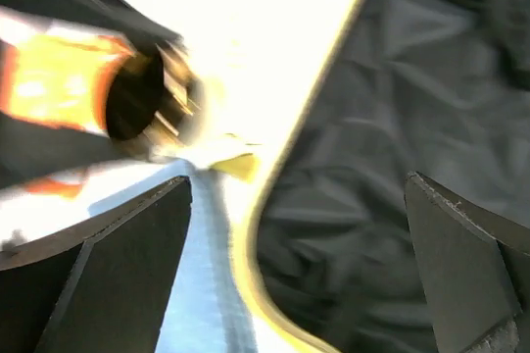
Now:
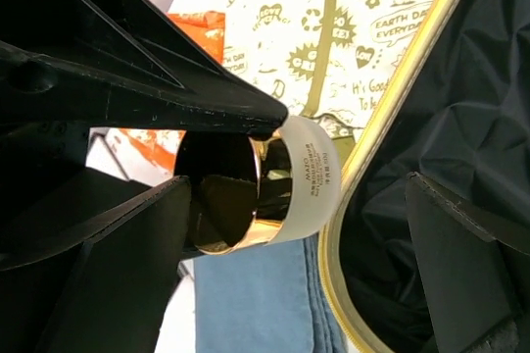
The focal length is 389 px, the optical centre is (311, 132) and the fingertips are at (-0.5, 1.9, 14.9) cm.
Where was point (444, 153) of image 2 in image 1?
[335, 161]
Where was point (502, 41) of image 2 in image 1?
[374, 69]
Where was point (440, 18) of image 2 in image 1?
[333, 51]
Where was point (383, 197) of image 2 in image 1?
[289, 203]
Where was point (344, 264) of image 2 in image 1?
[259, 264]
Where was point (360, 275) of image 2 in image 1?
[270, 272]
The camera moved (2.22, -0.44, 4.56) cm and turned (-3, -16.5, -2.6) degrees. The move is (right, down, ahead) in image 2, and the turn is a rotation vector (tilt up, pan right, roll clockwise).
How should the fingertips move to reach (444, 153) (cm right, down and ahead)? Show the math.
In image 1: (335, 161)
Lens distortion: small
Without the rotation = (335, 161) rotated by (3, 16.5, 2.6) degrees = (452, 145)
Parallax in x = 452 - 444 = 8 px, too small to triangulate
Estimated depth ≈ 32.9 cm
Right of the camera = (x - centre x) · depth / focal length = (444 - 311) · 32.9 / 389 = 11.2 cm
Down from the camera = (y - centre y) · depth / focal length = (153 - 132) · 32.9 / 389 = 1.8 cm
Offset = (right, down, depth) - fingertips = (11.2, 1.8, 32.9) - (-0.5, 1.9, 14.9) = (11.7, -0.1, 18.0) cm
Is that point where the fingertips would close? no
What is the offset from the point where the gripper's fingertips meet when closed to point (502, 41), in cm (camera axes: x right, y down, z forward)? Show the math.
In image 1: (374, 69)
Lens distortion: small
Without the rotation = (374, 69) rotated by (3, 16.5, 2.6) degrees = (503, 47)
Parallax in y = 47 - 41 = 6 px, too small to triangulate
Estimated depth ≈ 32.3 cm
Right of the camera = (x - centre x) · depth / focal length = (502 - 311) · 32.3 / 389 = 15.9 cm
Down from the camera = (y - centre y) · depth / focal length = (41 - 132) · 32.3 / 389 = -7.6 cm
Offset = (right, down, depth) - fingertips = (15.9, -7.6, 32.3) - (-0.5, 1.9, 14.9) = (16.4, -9.5, 17.4) cm
Is that point where the fingertips would close? no
